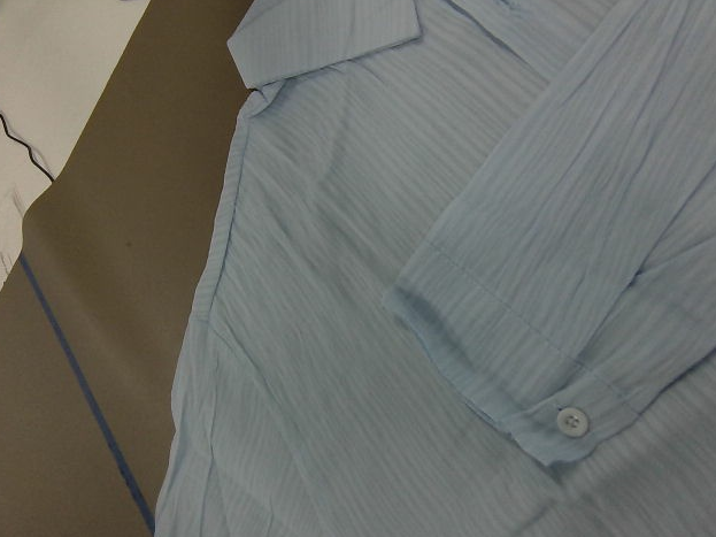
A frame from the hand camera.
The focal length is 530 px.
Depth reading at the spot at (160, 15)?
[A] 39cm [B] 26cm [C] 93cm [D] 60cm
A
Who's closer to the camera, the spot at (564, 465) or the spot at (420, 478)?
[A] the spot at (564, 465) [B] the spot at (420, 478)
A
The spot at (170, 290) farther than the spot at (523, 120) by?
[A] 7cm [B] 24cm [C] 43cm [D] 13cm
D
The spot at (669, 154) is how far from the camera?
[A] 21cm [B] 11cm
A
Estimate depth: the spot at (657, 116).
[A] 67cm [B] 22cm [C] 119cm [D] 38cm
B
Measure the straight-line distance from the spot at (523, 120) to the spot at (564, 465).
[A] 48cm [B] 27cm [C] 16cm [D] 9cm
C
